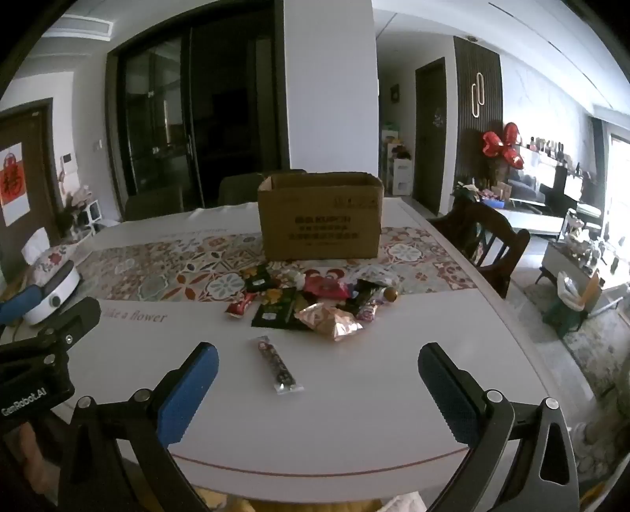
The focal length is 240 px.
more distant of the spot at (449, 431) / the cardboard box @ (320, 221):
The cardboard box @ (320, 221).
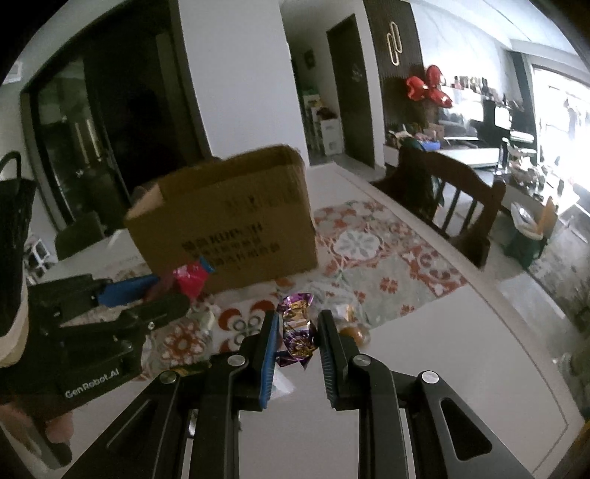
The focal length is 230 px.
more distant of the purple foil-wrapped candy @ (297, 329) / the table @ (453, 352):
The table.
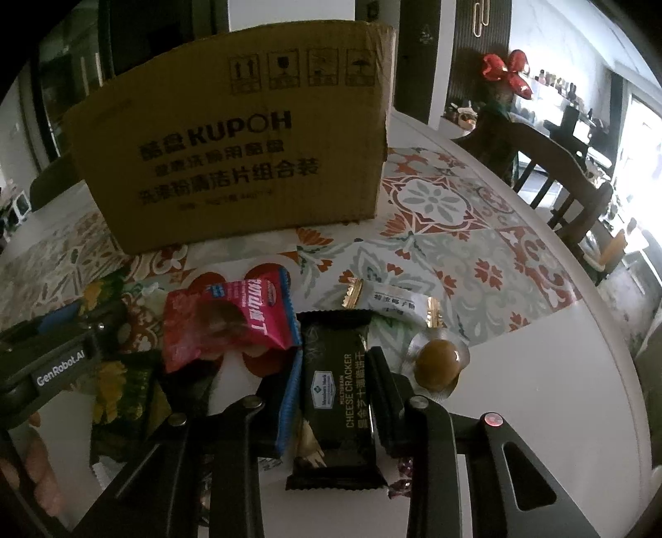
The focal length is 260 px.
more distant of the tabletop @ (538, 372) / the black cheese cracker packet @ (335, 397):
The tabletop.
